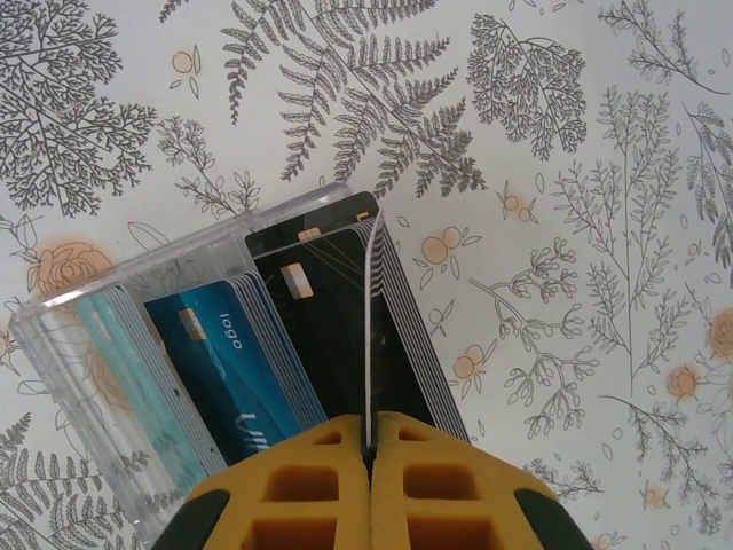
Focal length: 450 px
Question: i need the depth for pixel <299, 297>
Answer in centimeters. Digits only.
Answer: 13.3

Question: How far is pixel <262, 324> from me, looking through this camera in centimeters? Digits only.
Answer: 12.8

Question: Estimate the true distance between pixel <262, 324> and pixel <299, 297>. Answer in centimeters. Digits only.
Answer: 1.3

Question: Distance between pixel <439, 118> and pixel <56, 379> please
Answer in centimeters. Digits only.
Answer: 18.6

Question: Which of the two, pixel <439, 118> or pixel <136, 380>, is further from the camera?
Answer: pixel <439, 118>

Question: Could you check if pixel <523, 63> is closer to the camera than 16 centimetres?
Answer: nope

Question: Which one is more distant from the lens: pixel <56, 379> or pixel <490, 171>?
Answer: pixel <490, 171>

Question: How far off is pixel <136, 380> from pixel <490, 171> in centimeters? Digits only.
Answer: 16.4

